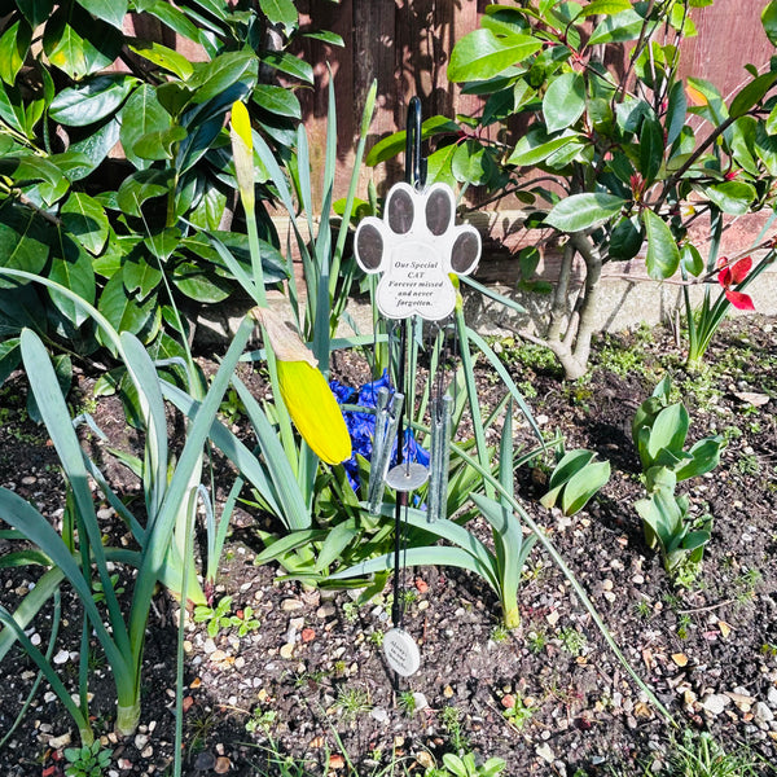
**Question:** Of the two, the daffodil bud located at x=306, y=391 and the round metal clapper disc located at x=402, y=652, which is closest to the camera? Reply in plain English.
**Answer:** The nearer to the camera, of the daffodil bud located at x=306, y=391 and the round metal clapper disc located at x=402, y=652, is the daffodil bud.

**Question:** Which one is farther, camera-wise: the spot at pixel x=104, y=123 or the metal chime tube located at x=439, y=457? Reply in plain English.
**Answer:** Between the metal chime tube located at x=439, y=457 and the spot at pixel x=104, y=123, the one that lies farther from the camera is the spot at pixel x=104, y=123.

**Question:** Which is at a greater distance from the camera, the spot at pixel x=124, y=644 or the spot at pixel x=575, y=137? Reply in plain English.
**Answer:** Comparing how far the spot at pixel x=124, y=644 and the spot at pixel x=575, y=137 are from the camera, the farther is the spot at pixel x=575, y=137.

**Question:** What distance separates the spot at pixel x=764, y=517 from the camera? Reply in plain English.
**Answer:** From where the picture was taken, the spot at pixel x=764, y=517 is about 1.162 m away.

**Question:** Find the depth of the white paw print shaped sign located at x=417, y=251. Reply in plain English.
**Answer:** The range from the camera to the white paw print shaped sign located at x=417, y=251 is 0.816 m.

